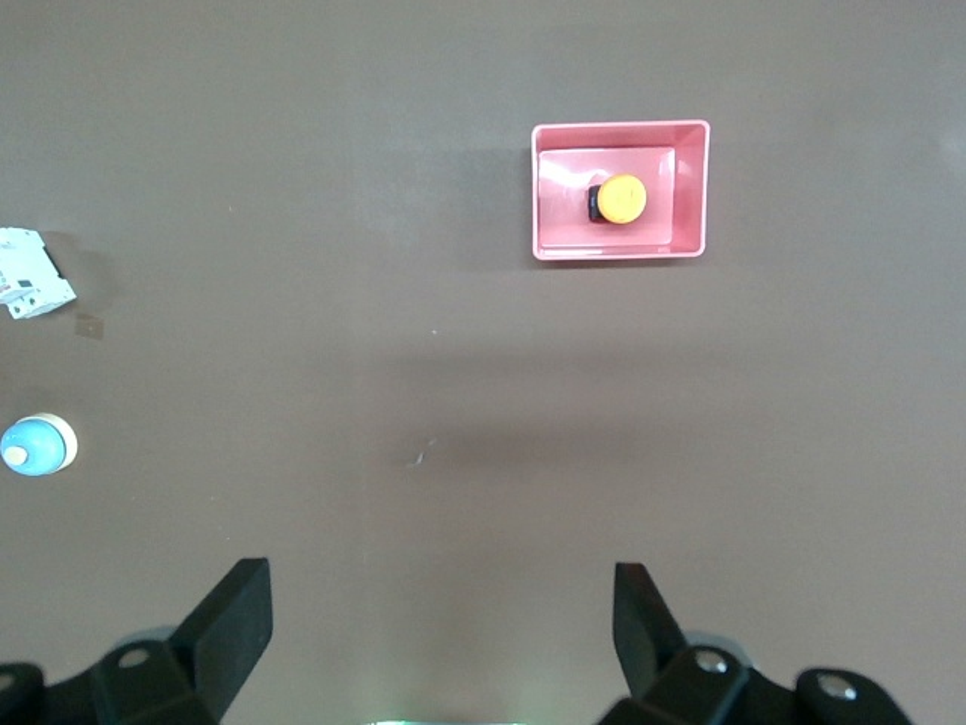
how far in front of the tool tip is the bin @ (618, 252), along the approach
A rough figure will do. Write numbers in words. thirty-seven centimetres
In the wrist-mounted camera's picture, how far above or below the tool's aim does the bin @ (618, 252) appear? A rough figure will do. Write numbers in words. up twelve centimetres
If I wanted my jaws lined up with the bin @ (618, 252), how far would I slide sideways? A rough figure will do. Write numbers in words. right thirteen centimetres
